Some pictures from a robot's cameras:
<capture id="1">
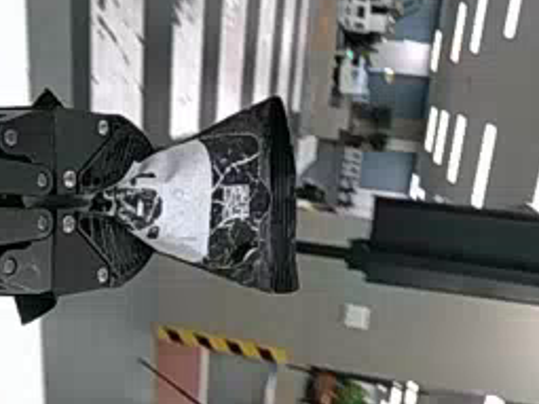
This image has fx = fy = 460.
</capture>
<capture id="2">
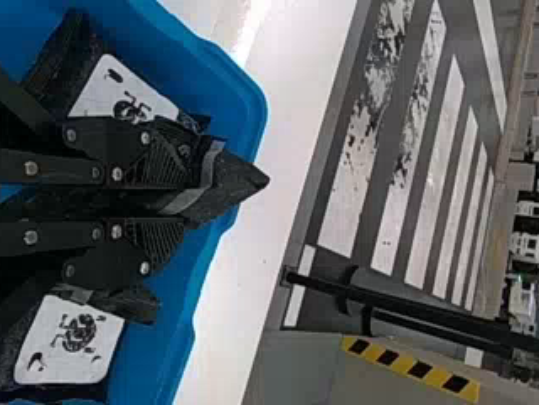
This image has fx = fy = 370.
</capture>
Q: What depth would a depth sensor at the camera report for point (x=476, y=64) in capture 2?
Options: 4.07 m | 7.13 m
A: 4.07 m
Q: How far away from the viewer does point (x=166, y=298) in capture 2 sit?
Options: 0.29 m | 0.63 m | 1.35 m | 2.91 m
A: 0.29 m
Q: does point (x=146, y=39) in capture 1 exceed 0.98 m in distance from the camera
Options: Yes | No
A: Yes
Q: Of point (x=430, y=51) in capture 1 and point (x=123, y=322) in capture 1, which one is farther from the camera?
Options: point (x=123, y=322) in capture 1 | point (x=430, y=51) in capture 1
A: point (x=430, y=51) in capture 1
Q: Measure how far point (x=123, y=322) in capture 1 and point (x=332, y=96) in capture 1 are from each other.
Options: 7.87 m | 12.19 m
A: 7.87 m
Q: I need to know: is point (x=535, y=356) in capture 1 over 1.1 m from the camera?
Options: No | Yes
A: Yes
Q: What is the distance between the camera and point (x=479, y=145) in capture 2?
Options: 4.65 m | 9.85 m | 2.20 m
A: 4.65 m
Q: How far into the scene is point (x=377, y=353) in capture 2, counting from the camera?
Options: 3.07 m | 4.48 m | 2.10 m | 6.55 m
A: 2.10 m
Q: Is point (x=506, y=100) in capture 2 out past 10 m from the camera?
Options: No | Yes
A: No
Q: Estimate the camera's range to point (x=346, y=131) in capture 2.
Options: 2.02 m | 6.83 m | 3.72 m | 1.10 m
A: 2.02 m
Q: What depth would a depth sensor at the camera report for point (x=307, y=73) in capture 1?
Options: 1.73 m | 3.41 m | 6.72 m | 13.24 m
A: 6.72 m
